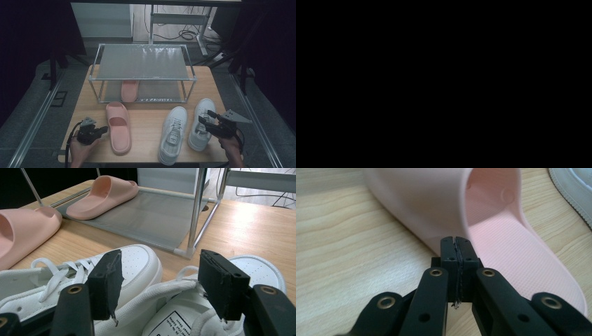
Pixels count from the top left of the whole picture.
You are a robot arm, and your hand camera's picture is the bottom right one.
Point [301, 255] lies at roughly 0.117 m from the camera.
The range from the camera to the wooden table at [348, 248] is 0.128 m.
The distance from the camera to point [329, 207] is 0.140 m.
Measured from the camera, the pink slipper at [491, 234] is 0.174 m away.
